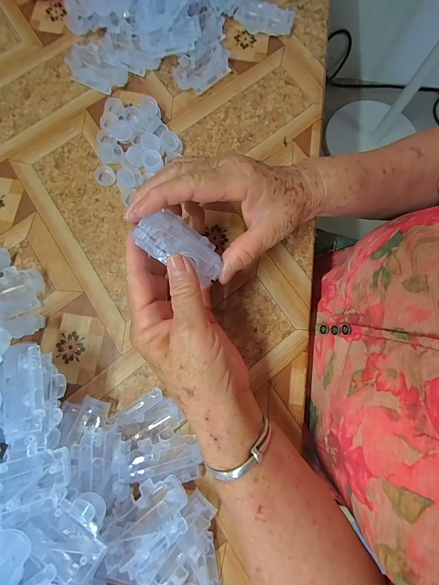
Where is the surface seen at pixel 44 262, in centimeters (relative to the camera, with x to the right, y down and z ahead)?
(-17.8, -3.0, 28.4)

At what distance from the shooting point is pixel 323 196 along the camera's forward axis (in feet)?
0.804

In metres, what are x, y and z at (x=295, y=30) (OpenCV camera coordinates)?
(0.099, -0.339, 0.362)

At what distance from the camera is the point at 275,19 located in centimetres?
35.5

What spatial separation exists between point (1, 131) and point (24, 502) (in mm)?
369

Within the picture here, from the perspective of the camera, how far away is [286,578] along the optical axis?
175 mm

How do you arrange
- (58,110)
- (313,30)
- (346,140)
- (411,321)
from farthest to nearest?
(346,140) > (313,30) > (58,110) > (411,321)

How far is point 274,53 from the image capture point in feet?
1.142

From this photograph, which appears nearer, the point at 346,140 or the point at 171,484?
the point at 171,484

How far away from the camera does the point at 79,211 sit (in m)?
0.298

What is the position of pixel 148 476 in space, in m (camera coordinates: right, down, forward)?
(-0.058, 0.150, 0.228)

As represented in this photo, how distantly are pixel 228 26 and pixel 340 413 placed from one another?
1.538ft

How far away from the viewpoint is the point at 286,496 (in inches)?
7.36

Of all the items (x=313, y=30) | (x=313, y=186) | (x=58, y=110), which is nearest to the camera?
(x=313, y=186)

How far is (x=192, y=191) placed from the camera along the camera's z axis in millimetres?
197

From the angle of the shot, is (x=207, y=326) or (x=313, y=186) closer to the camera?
(x=207, y=326)

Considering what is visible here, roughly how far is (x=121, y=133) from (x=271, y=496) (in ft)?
1.192

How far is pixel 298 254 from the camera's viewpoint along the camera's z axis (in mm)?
288

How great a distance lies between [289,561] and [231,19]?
0.553 m

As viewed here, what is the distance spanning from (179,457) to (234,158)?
0.796 feet

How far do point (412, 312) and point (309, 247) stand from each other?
0.368 feet

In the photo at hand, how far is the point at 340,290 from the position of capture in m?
0.292

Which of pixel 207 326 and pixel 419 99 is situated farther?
pixel 419 99
